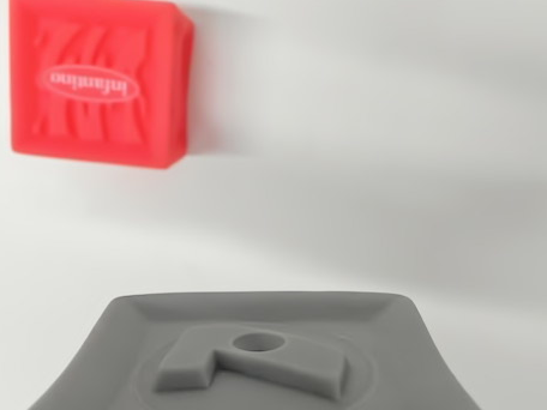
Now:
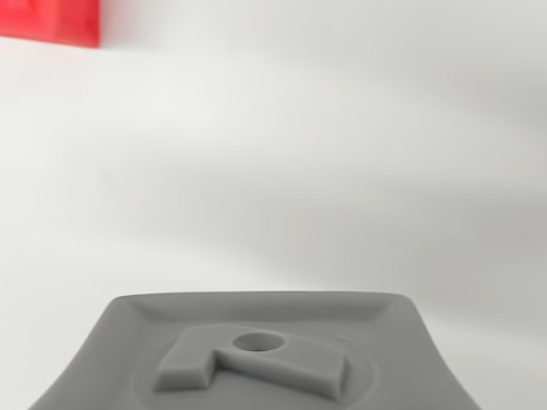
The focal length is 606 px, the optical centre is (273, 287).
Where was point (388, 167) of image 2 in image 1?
[459, 250]
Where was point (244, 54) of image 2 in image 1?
[321, 153]
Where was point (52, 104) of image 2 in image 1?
[141, 206]
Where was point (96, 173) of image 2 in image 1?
[182, 266]
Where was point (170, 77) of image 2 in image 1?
[252, 176]
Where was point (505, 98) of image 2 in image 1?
out of view
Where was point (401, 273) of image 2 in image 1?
[472, 347]
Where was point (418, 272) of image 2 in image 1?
[488, 345]
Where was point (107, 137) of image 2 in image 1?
[193, 233]
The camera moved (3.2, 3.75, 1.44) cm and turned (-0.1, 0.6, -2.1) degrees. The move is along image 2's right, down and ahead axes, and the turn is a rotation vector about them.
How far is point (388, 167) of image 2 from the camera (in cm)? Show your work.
Same point in image 1: (459, 250)
Lens distortion: small
Corrected for the turn = (459, 250) rotated by (0.1, -0.6, 2.1) degrees = (453, 256)
Shift in y = 256 - 167 = 89 px
Pixels from centre = 256 - 287 = -31 px
Depth = (focal length * move down - pixels from centre * move ahead) / shift = (606 * 3.75 - (-31) * 1.44) / 89 = (2272.5 - (-44.64)) / 89 = 2317.14 / 89 = 26.0 cm
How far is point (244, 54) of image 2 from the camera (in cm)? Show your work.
Same point in image 1: (321, 153)
Lens distortion: small
Corrected for the turn = (321, 153) rotated by (0.1, -0.6, 2.1) degrees = (320, 154)
Shift in y = 154 - 54 = 100 px
Pixels from centre = 154 - 287 = -133 px
Depth = (focal length * move down - pixels from centre * move ahead) / shift = (606 * 3.75 - (-133) * 1.44) / 100 = (2272.5 - (-191.52)) / 100 = 2464.02 / 100 = 24.6 cm
